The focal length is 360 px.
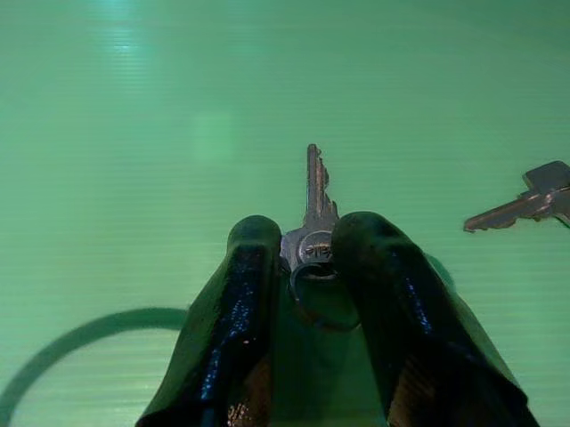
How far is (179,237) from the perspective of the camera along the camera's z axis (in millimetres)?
111

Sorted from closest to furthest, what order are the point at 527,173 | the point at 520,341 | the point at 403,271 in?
the point at 403,271 < the point at 520,341 < the point at 527,173

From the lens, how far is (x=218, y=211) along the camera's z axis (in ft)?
0.374

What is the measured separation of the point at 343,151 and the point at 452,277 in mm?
55

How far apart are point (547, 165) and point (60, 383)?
16.6cm

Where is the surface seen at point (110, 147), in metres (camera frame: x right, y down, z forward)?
(-0.061, -0.022, 0.126)

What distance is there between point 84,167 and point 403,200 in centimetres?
10.9

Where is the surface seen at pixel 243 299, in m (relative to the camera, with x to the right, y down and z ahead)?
(-0.008, 0.016, 0.065)

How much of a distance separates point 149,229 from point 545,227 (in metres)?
0.129

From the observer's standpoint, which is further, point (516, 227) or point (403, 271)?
point (516, 227)

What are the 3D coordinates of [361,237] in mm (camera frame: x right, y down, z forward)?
(19, 7, 91)

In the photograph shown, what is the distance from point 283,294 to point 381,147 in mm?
63

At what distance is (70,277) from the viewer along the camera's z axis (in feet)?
0.344

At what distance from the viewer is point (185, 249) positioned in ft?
0.357

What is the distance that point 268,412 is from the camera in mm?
73

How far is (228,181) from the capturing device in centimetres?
11.9

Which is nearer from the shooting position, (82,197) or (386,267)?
(386,267)

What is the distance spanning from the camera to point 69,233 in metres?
0.112

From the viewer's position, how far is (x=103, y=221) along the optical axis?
0.373 ft

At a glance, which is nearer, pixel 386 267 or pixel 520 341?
pixel 386 267

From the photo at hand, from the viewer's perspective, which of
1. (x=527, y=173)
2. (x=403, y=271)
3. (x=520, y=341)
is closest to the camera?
(x=403, y=271)

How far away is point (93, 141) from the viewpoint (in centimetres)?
12.7

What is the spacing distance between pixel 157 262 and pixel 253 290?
0.051m
